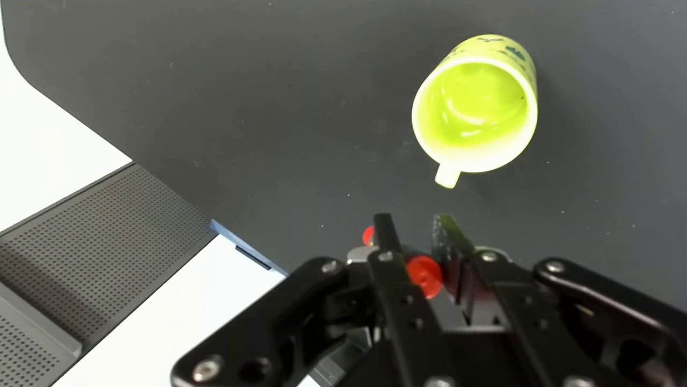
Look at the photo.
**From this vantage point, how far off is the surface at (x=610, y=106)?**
about 33.5 centimetres

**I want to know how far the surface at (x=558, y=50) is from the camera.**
about 32.8 centimetres

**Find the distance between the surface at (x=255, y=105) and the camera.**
about 47.6 centimetres

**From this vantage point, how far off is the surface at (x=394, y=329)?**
about 8.7 centimetres

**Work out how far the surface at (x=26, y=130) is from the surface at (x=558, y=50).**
about 134.6 centimetres

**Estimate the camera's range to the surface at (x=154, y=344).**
about 100.8 centimetres

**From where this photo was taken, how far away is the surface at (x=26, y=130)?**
about 112.2 centimetres

